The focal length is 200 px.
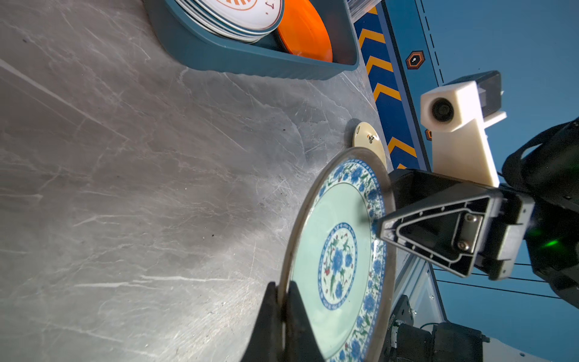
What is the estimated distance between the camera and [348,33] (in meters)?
0.387

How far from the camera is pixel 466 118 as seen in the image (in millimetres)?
158

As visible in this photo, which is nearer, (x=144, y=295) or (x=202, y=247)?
(x=144, y=295)

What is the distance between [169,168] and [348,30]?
1.293 ft

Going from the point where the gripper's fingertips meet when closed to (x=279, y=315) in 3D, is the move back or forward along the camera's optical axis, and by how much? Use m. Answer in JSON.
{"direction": "back", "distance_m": 0.023}

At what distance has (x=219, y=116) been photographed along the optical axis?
25.3 centimetres

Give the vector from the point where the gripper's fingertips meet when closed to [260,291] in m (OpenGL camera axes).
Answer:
(-0.027, -0.080, -0.155)

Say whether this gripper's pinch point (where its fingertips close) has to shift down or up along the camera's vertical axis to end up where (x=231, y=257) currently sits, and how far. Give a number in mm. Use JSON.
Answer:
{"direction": "down", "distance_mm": 35}

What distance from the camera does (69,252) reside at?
15.2 cm

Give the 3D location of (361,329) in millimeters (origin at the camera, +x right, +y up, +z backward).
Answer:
(64, -115, -164)

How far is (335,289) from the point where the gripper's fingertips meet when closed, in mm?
65

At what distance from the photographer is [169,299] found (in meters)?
0.187

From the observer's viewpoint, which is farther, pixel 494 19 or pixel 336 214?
pixel 494 19

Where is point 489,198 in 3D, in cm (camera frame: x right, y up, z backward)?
(14.8, -1.4, -14.5)

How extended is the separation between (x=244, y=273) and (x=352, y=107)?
425 millimetres

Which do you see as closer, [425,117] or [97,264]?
[97,264]

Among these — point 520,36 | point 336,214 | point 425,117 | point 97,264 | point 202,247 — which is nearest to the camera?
point 336,214

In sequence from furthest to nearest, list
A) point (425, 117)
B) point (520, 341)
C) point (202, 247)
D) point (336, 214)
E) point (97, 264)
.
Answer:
point (520, 341)
point (202, 247)
point (425, 117)
point (97, 264)
point (336, 214)

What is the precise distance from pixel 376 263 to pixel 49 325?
0.823 feet

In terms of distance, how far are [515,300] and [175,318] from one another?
79.7 centimetres

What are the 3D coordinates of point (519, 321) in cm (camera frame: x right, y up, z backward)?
(61.6, -34.9, -52.6)

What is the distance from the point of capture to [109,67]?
0.187 metres

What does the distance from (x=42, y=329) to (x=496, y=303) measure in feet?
2.892

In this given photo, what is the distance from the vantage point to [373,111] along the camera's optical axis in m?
0.576

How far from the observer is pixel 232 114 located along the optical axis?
0.265 m

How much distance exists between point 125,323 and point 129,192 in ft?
0.330

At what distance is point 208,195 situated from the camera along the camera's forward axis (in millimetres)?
227
